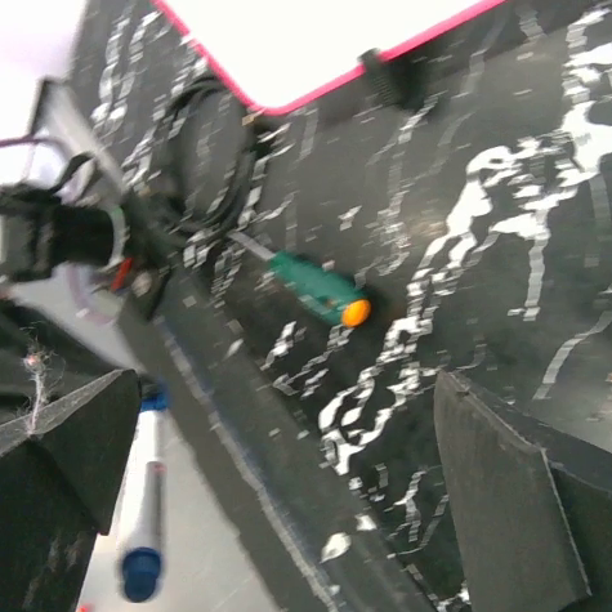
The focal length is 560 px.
closer to gripper tips (the green-handled screwdriver seen at <325, 290>, the small blue cap seen at <142, 567>)	The small blue cap
the marker seen at <142, 516> horizontal offset from tool tip	3.7cm left
